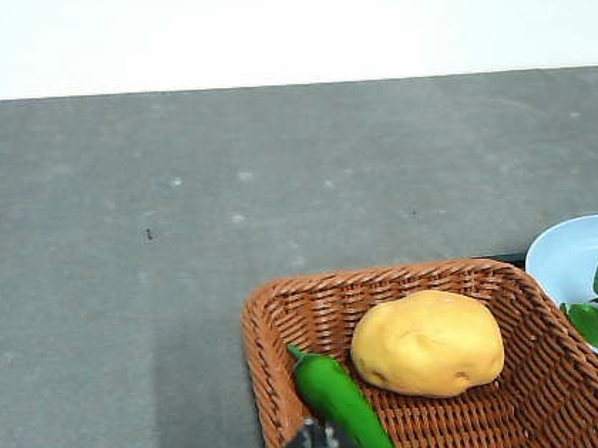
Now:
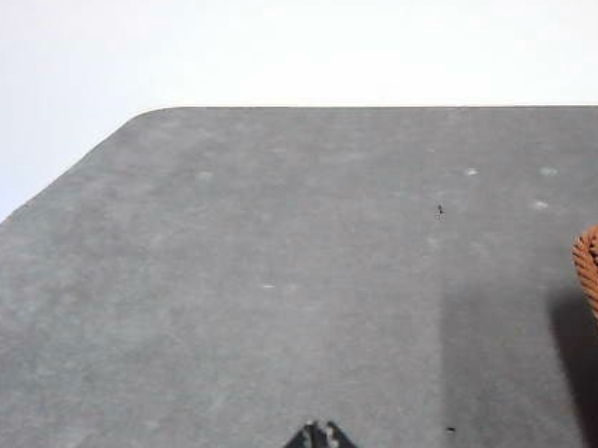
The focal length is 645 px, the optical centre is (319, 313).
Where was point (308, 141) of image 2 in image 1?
[7, 152]
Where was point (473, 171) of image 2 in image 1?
[178, 181]
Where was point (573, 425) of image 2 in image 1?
out of view
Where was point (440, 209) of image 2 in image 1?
[149, 234]
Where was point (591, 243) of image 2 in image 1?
[253, 310]
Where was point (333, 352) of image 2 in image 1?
[56, 424]
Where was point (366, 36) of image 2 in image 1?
[51, 27]
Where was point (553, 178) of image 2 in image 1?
[248, 184]
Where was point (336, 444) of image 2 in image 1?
on the gripper
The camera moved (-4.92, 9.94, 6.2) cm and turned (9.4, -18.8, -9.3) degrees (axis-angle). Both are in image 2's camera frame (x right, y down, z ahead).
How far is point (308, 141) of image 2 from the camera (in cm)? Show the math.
Same point in image 1: (7, 152)
Lens distortion: small
Without the rotation = (7, 152) rotated by (-9.4, 18.8, 9.3) degrees = (262, 244)
Disparity in y = 244 − 141 = 103 px
Pixels from centre = 244 − 313 = -69 px
Depth = (focal length × move down − pixels from centre × move ahead) ÷ disparity = (645 × 9.94 − (-69) × 6.2) ÷ 103 = (6411.3 − (-427.8)) ÷ 103 = 6839.1 ÷ 103 = 66.4 cm
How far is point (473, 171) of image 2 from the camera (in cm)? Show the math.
Same point in image 1: (178, 181)
Lens distortion: small
Without the rotation = (178, 181) rotated by (-9.4, 18.8, 9.3) degrees = (406, 287)
Disparity in y = 287 − 171 = 116 px
Pixels from centre = 287 − 313 = -26 px
Depth = (focal length × move down − pixels from centre × move ahead) ÷ disparity = (645 × 9.94 − (-26) × 6.2) ÷ 116 = (6411.3 − (-161.2)) ÷ 116 = 6572.5 ÷ 116 = 56.7 cm
